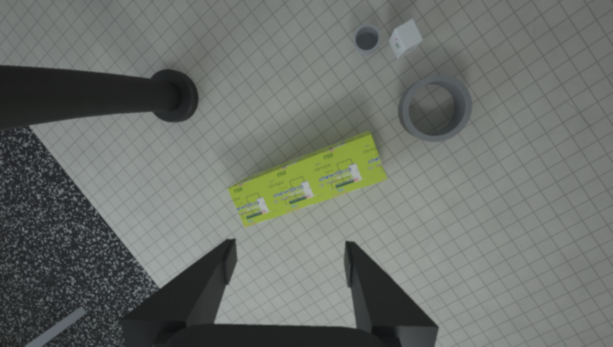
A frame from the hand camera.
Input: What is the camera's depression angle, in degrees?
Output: 75
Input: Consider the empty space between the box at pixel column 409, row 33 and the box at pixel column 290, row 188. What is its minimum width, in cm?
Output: 11.6
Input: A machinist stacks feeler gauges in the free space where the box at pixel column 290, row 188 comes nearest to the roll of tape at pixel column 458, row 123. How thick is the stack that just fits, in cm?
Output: 5.0
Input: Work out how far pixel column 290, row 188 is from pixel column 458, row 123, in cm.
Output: 25.8
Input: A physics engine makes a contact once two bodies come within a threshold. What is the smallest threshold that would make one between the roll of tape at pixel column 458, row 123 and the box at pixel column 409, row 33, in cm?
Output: 4.4
